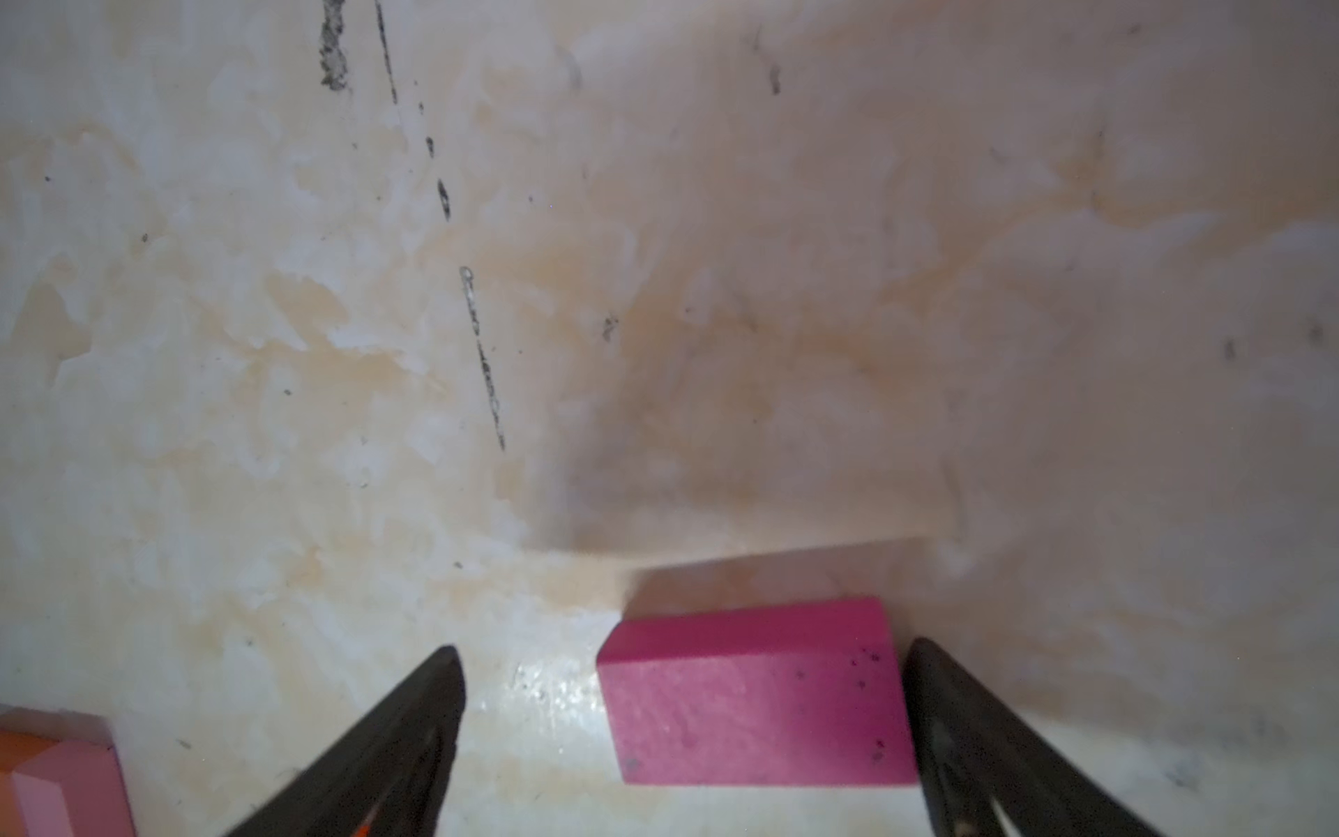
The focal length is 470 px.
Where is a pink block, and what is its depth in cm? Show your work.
Position in the image: (760, 695)
Edges: (609, 718), (901, 689)
Size in the image = √((901 - 609)² + (718 - 689)²) = 293 px
True size ≈ 5.9 cm
Depth = focal length · true size / size in the image = 470 · 5.9 / 293 = 9.5 cm
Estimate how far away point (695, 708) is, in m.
0.096
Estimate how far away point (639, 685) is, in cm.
9.8
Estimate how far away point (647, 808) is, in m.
0.119
